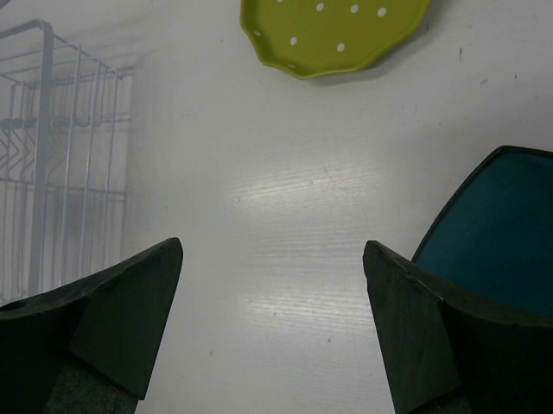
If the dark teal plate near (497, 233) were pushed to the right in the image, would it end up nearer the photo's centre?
No

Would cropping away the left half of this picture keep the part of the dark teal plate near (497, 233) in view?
Yes

